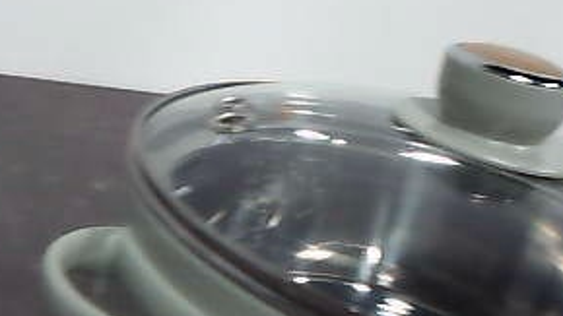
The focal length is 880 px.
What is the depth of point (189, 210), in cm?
26.4
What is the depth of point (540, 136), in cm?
30.3
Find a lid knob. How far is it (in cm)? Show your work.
Position in the image: (503, 94)
Endpoints: (491, 138), (516, 51)
Size in pixels = √((516 − 491)² + (138 − 51)²) = 91 px
Actual size ≈ 3.2 cm
Distance from the camera = focal length × actual size / size in pixels = 880 × 3.2 / 91 = 30.9 cm
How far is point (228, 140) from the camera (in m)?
0.349
